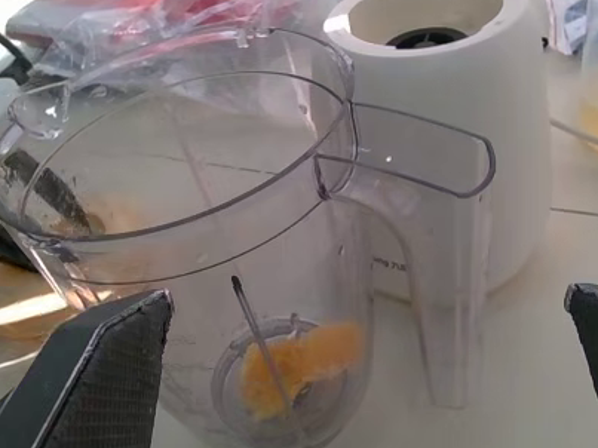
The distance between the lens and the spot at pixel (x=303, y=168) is 6.0 in.
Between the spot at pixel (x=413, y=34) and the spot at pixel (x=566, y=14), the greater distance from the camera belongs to the spot at pixel (x=566, y=14).
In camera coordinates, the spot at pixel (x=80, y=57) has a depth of 25.2 in.
